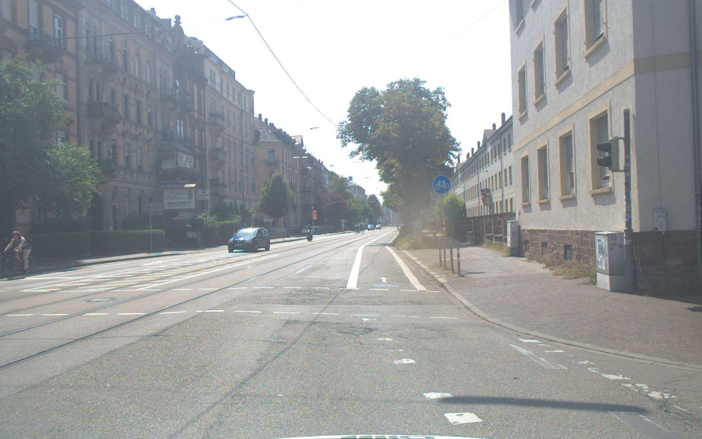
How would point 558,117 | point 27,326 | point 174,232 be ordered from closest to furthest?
point 27,326
point 558,117
point 174,232

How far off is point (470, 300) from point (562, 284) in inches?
92.1

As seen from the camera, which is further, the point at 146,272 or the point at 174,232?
the point at 174,232

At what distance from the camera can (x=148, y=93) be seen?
167ft

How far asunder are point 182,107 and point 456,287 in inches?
1986

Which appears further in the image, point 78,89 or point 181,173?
point 181,173

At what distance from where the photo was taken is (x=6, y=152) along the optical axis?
80.7 feet

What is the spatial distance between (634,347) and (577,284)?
531 centimetres

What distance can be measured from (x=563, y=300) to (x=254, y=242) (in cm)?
2759

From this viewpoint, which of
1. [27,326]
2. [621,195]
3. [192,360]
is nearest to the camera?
[192,360]

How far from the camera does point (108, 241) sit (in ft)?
108

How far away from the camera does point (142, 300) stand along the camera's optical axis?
13.1 meters

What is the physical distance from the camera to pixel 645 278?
10.7m

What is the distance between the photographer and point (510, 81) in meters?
22.9

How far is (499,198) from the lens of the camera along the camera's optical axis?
64.1 meters

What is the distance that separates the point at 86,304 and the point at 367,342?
7.55m

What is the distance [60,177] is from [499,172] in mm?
47780

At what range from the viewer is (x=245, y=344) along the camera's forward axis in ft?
25.7

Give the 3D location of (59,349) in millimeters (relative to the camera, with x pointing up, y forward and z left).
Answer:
(-1699, 7891, 3977)

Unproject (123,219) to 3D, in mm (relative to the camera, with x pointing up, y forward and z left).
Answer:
(-249, 45642, 18057)

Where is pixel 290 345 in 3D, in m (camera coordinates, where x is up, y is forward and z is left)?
(-1.65, 7.87, 0.89)

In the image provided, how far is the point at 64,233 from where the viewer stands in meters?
33.1

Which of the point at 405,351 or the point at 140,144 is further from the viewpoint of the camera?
the point at 140,144
